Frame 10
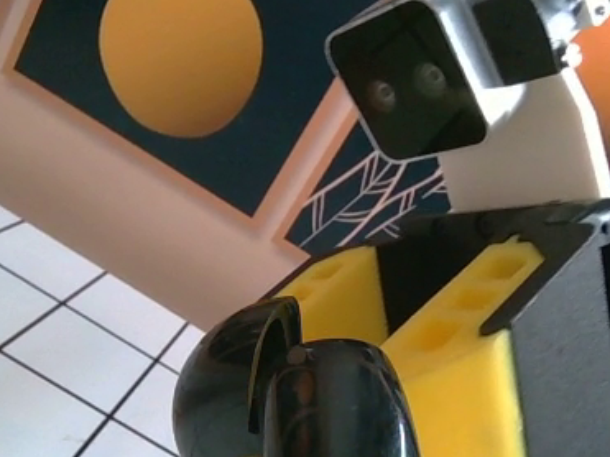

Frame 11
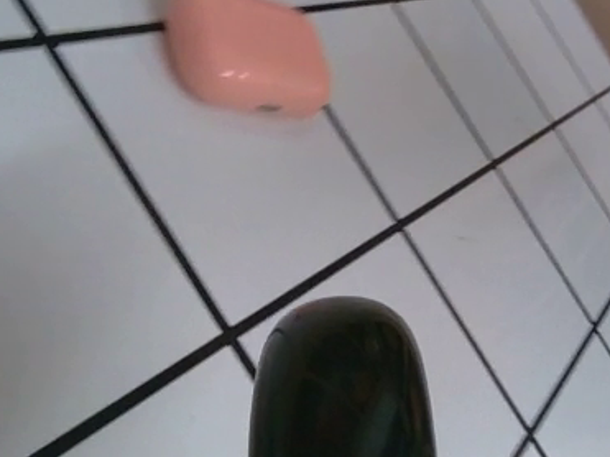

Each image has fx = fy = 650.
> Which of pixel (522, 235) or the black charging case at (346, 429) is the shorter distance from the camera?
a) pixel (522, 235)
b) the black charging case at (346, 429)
b) the black charging case at (346, 429)
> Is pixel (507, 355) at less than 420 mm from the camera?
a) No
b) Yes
b) Yes
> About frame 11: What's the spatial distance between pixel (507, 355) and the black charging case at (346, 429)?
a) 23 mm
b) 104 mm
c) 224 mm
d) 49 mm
c) 224 mm
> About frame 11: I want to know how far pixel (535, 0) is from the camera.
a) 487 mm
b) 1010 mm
a) 487 mm
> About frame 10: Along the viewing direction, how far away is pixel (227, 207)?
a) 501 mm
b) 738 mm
b) 738 mm
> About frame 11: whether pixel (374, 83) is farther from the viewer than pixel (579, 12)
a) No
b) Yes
a) No
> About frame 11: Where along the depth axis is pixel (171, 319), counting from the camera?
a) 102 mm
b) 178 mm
b) 178 mm
